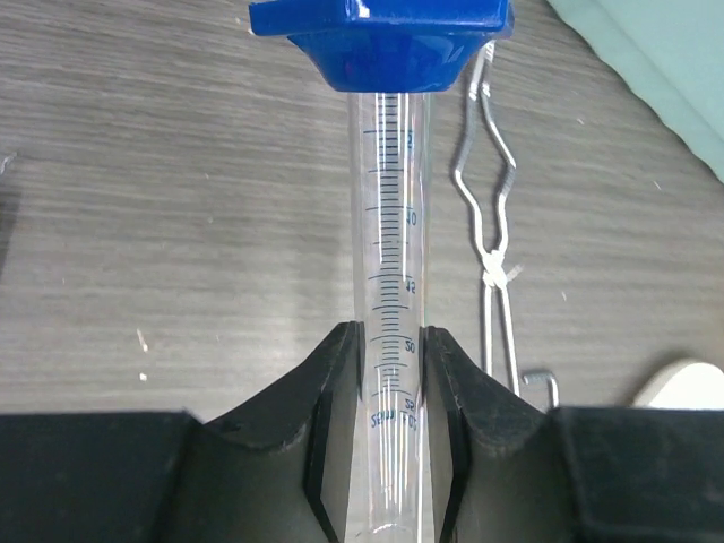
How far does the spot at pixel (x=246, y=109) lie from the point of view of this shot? 8.6 inches
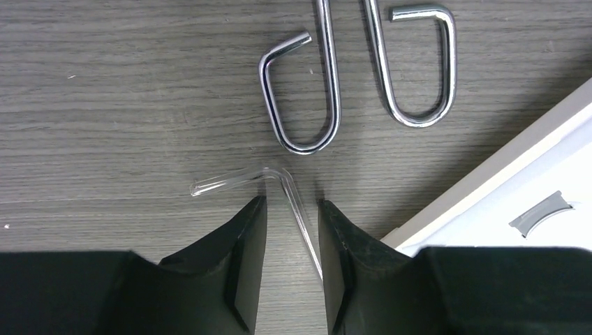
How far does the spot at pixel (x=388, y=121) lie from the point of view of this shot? 5.2 inches
